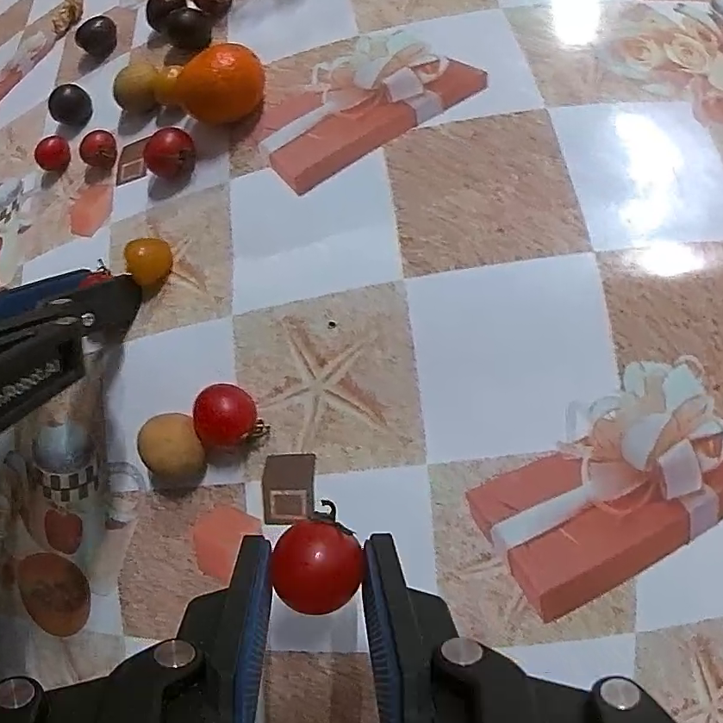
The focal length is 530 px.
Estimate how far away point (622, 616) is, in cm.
14.1
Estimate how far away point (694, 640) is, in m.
0.130
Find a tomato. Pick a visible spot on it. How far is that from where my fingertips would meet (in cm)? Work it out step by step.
Where the fingertips would meet: at (318, 565), depth ≈ 12.9 cm
Tomato: at (314, 560), depth ≈ 11.2 cm
Ahead = object depth − fingertip depth = 11.2 − 12.9 = -1.7 cm
Right of the fingertips ≈ -0.1 cm
Down from the fingertips ≈ -0.6 cm
Total distance = √(ahead² + right² + down²) = √((-1.7)² + (-0.1)² + (-0.6)²) = 1.8 cm
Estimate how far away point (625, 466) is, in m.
0.147
